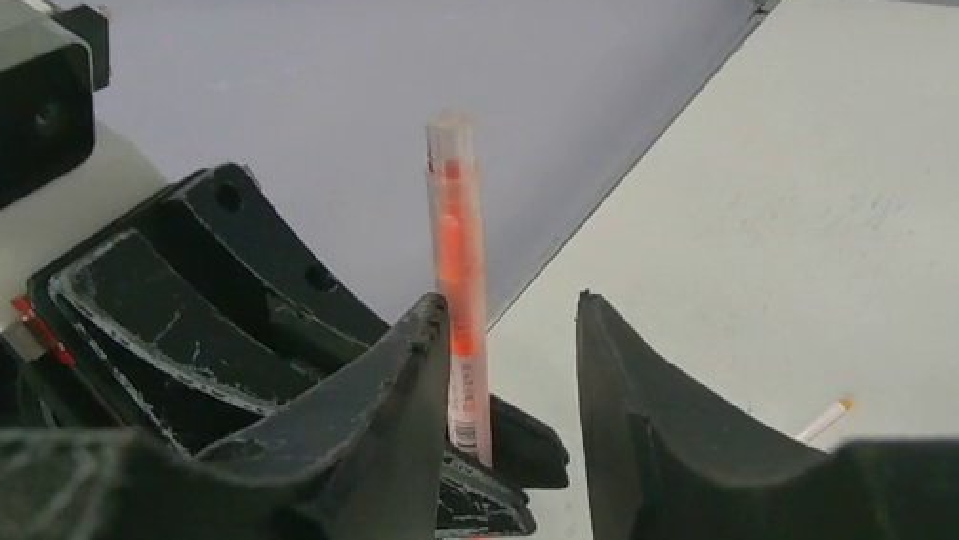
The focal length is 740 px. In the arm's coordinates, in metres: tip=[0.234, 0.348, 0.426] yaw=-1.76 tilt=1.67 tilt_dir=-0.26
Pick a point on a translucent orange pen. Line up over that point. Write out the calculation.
Translucent orange pen: pixel (448, 136)
Where the gripper would land: (514, 310)
Offset right in the image ≈ 0.010 m (as if seen from straight overhead; perspective puts the point's pixel left of the landing spot)
Offset up in the image ≈ 0.009 m
Image right, in the arm's axes = (cos(yaw), sin(yaw)) = (cos(-1.76), sin(-1.76)) = (-0.188, -0.982)
Image up, in the arm's axes = (-sin(yaw), cos(yaw)) = (0.982, -0.188)
Move = offset right × image right + offset up × image up = 0.010 × (-0.188, -0.982) + 0.009 × (0.982, -0.188) = (0.007, -0.012) m
Goal = tip + move = (0.234, 0.348) + (0.007, -0.012) = (0.241, 0.336) m
Distance to move = √(0.007² + (-0.012)²) = 0.014 m
Lined up already (within 0.02 m)? 0.014 < 0.02, so yes
